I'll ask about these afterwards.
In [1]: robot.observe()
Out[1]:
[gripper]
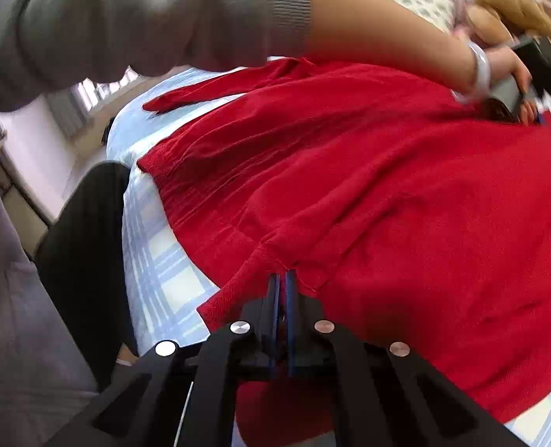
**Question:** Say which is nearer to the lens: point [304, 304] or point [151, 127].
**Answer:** point [304, 304]

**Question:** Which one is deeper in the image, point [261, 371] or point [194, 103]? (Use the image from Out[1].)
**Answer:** point [194, 103]

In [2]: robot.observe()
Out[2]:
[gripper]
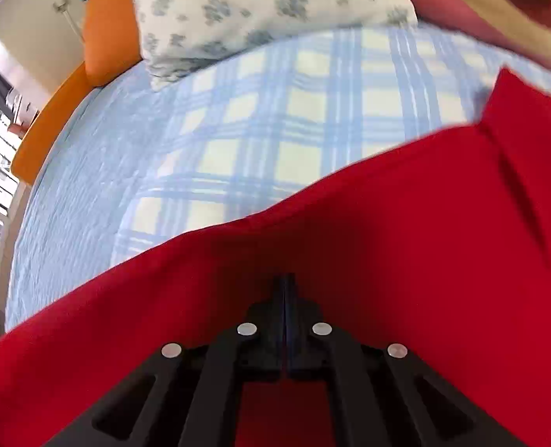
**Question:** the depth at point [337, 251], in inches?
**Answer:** 4.6 in

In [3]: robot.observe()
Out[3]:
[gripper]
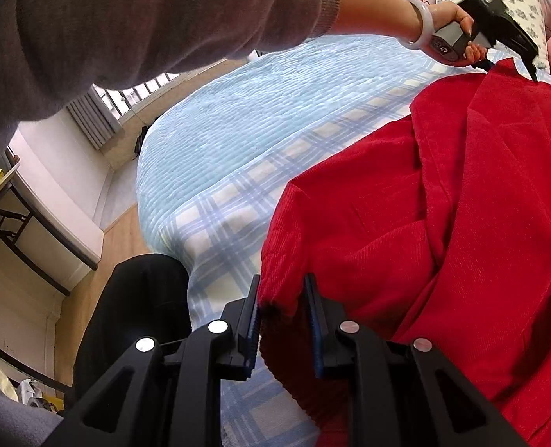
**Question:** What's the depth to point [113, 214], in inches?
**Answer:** 56.0 in

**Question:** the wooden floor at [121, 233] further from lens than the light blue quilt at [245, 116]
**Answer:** yep

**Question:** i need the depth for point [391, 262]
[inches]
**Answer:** 4.8 in

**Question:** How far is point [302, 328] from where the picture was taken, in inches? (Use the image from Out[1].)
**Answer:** 3.1 in

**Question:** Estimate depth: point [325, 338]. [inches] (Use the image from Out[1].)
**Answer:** 2.8 in

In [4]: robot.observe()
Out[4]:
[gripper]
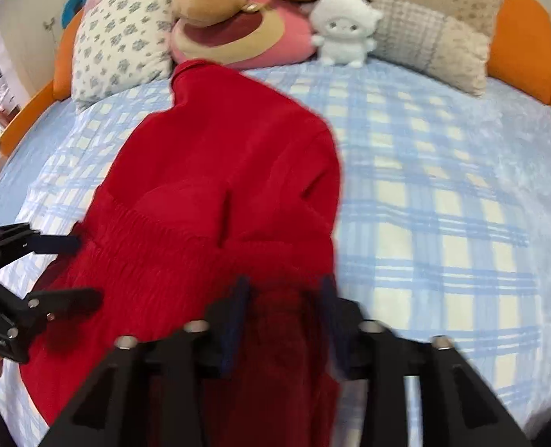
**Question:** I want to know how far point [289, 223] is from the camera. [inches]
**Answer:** 6.2 in

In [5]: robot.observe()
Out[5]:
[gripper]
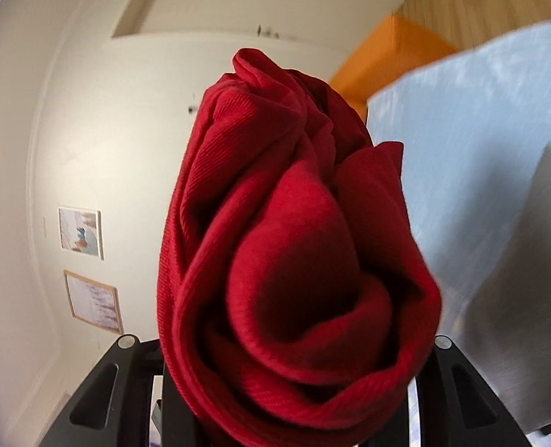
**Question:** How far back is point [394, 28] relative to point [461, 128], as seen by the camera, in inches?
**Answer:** 2.8 in

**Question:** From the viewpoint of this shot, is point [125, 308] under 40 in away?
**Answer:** nope

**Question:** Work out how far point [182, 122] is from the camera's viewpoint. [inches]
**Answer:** 45.3 in

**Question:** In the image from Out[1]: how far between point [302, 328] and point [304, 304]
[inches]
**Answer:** 0.5 in

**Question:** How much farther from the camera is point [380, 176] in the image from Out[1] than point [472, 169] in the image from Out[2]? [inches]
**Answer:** 2.4 in

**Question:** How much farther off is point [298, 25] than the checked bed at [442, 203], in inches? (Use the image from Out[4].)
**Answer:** 5.8 in

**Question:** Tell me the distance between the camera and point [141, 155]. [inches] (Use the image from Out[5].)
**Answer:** 46.0 in

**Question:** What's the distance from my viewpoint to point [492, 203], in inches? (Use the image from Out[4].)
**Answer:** 7.0 in

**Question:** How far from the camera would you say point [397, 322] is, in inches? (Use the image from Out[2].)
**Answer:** 3.7 in

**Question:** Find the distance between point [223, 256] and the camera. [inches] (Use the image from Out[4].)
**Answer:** 5.5 in

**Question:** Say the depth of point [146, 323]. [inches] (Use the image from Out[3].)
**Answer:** 6.8 in

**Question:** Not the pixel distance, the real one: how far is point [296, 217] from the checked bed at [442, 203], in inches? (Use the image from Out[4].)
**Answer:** 5.7 in

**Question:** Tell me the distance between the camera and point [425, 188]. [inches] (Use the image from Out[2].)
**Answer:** 4.5 in

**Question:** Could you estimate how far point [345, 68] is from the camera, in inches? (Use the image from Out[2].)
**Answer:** 6.7 in

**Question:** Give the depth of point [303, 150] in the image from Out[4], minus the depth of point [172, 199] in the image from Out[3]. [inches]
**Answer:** -4.8 in

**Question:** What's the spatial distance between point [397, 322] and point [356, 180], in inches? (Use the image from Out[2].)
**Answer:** 3.1 in

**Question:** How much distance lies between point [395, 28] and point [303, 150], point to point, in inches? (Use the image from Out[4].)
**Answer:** 14.9 in

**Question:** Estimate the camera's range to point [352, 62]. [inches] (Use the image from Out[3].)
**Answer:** 16.9 in

